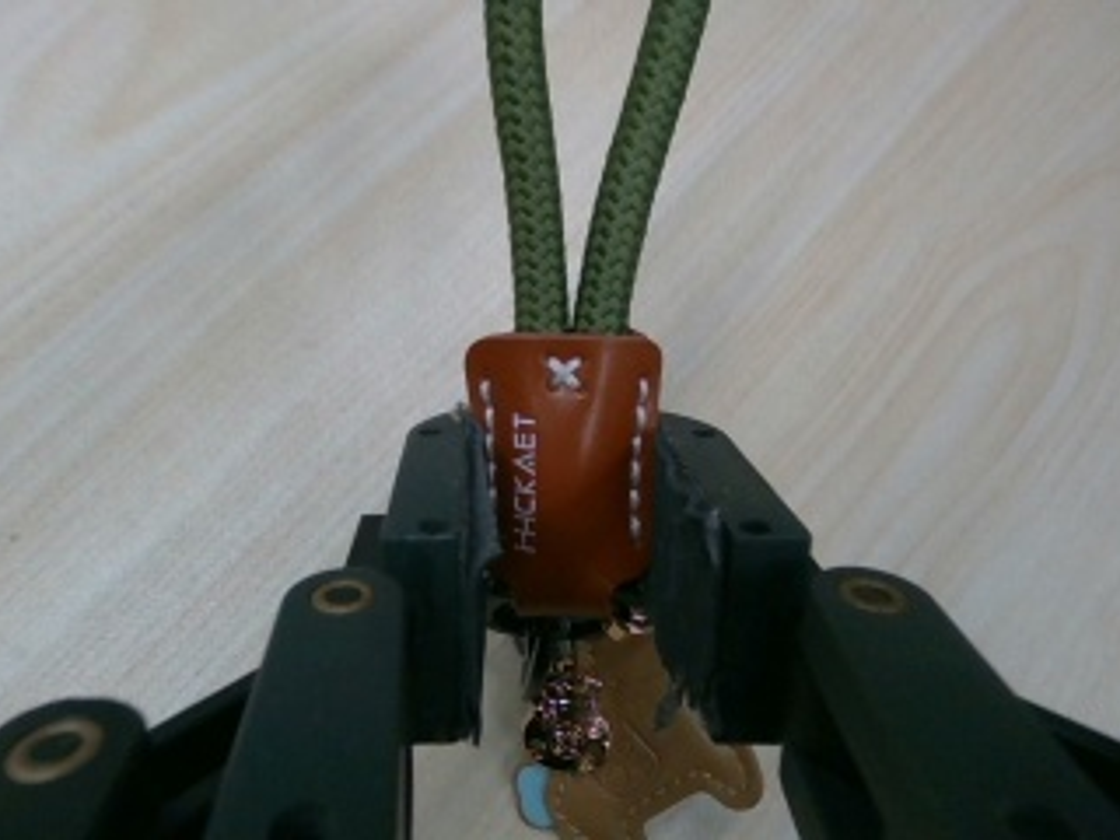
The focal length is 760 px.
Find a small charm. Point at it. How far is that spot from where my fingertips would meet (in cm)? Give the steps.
Where the fingertips would meet: at (565, 470), depth ≈ 11.4 cm
Small charm: at (565, 726), depth ≈ 10.8 cm
Forward = object depth - fingertip depth = 10.8 - 11.4 = -0.6 cm
Right of the fingertips ≈ 0.0 cm
Down from the fingertips ≈ 3.6 cm
Straight-line distance = sqrt(forward^2 + right^2 + down^2) = sqrt((-0.6)^2 + 0.0^2 + 3.6^2) = 3.6 cm
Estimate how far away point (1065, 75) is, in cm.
19.1
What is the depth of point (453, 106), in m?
0.174
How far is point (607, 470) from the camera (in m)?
0.097
